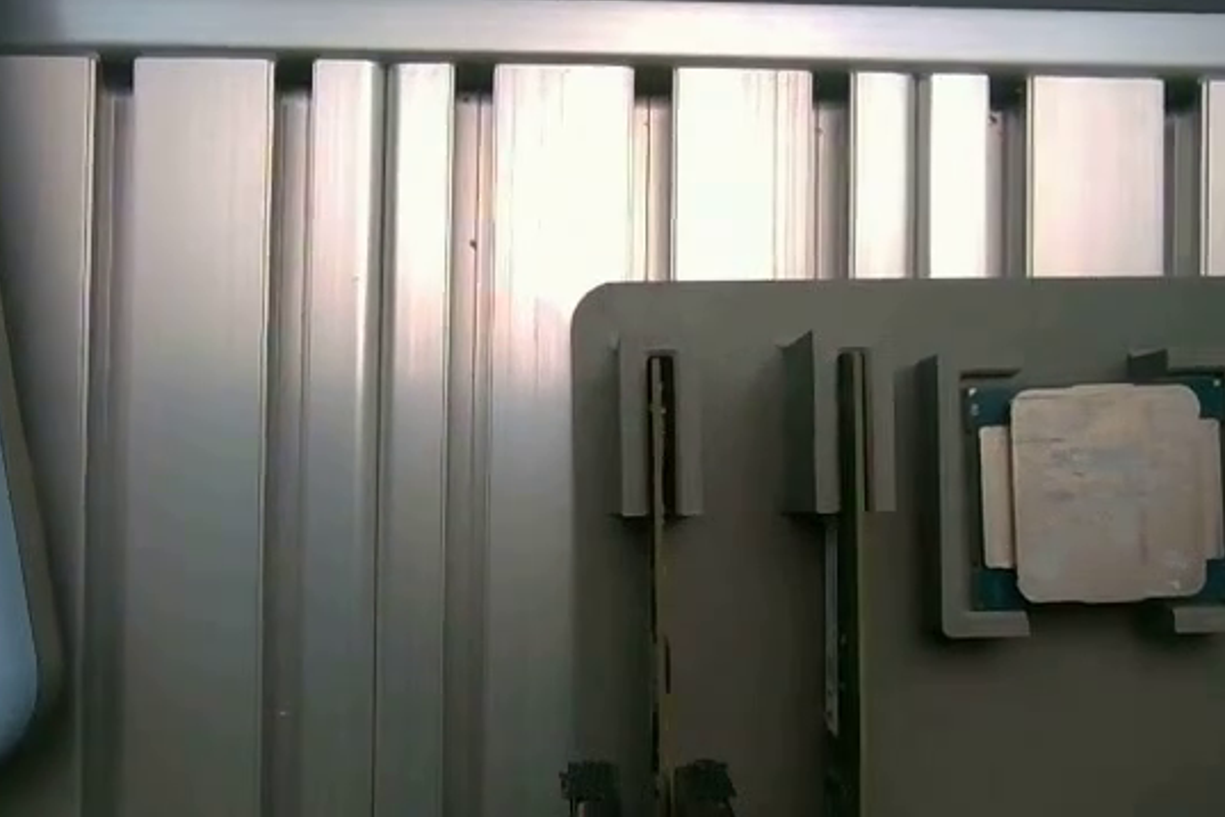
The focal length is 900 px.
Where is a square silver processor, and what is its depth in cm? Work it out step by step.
Position in the image: (1116, 462)
Endpoints: (1111, 386), (1119, 601)
Size in the image = √((1119 - 1111)² + (601 - 386)²) = 215 px
Physical size ≈ 4.3 cm
Distance from the camera = focal length × physical size / size in the image = 900 × 4.3 / 215 = 18.0 cm
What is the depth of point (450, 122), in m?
0.199
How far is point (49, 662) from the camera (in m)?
0.173
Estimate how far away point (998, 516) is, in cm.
17.8
